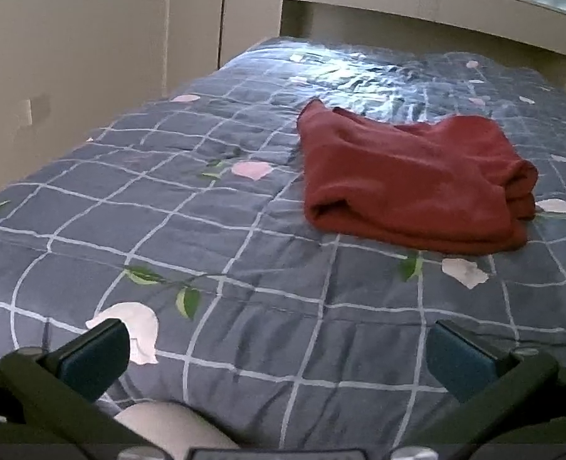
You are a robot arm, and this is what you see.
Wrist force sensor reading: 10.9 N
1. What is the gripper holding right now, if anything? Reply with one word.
Nothing
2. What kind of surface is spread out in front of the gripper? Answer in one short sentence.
It is a grey fabric cover with a pale grid pattern, pinkish-white flowers and green leaves.
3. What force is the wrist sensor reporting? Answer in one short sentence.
The wrist sensor is reporting 10.9 N.
4. What is the distance between the camera and the bed at x=86, y=215? Measure in millimetres.
359 mm.
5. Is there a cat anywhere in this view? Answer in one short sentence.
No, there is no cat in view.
